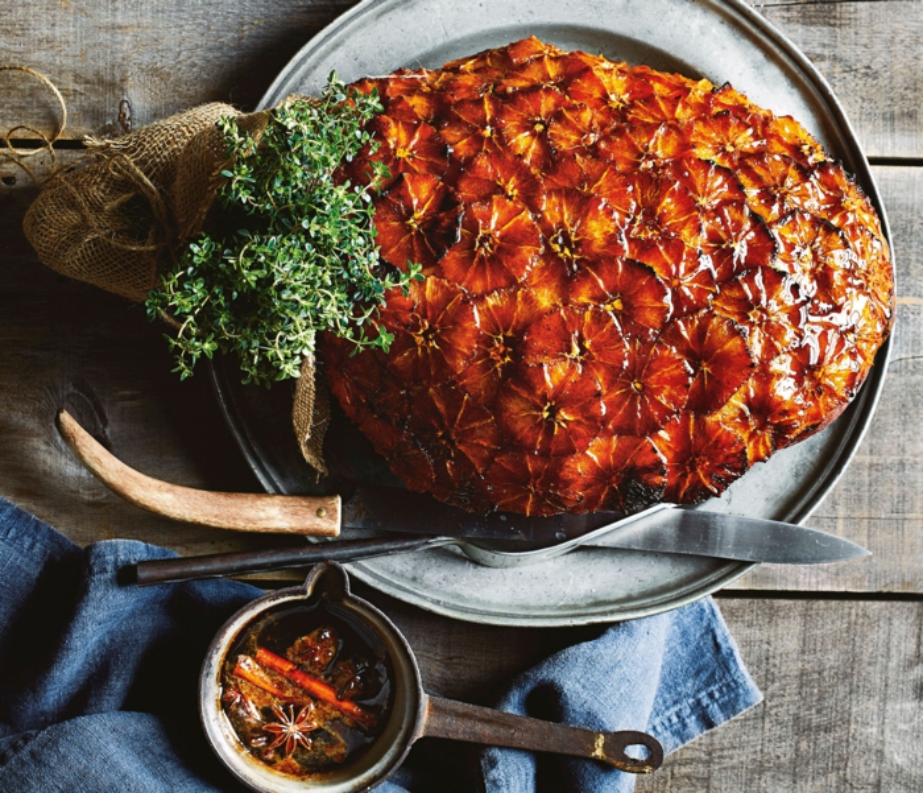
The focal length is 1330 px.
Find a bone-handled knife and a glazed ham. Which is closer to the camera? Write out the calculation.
Bone-handled knife: at (434, 523), depth ≈ 69.7 cm
Glazed ham: at (604, 284), depth ≈ 57.4 cm
Compare the depths: 57.4 < 69.7
Answer: glazed ham
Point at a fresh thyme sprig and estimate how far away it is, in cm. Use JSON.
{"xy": [284, 246], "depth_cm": 56.3}
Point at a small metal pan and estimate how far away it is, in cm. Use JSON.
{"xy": [401, 714], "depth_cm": 69.5}
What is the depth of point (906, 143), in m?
0.76
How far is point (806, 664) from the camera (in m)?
0.76
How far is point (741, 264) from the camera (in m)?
0.58
